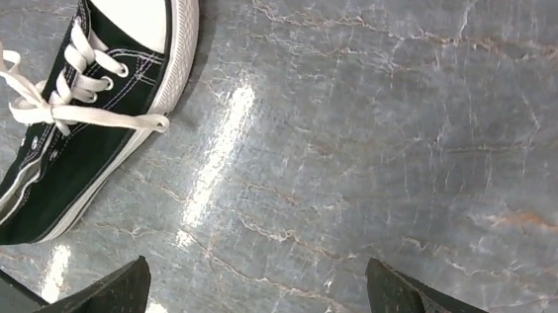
how far away is the shoe from the camera in this shot
In mm, please.
255 mm.

to reach the shoe do the jaws go right? Reply YES or NO.
NO.

